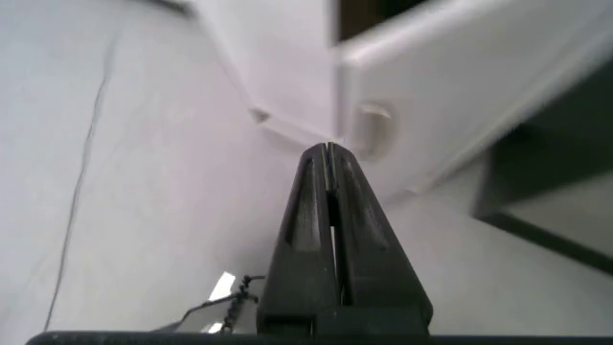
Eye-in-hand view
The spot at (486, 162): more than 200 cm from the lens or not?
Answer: No.
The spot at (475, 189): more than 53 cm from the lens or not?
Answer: Yes.
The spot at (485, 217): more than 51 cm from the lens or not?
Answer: Yes.
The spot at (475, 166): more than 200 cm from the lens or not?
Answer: No.
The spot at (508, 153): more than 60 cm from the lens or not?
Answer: Yes.
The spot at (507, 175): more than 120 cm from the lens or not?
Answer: No.
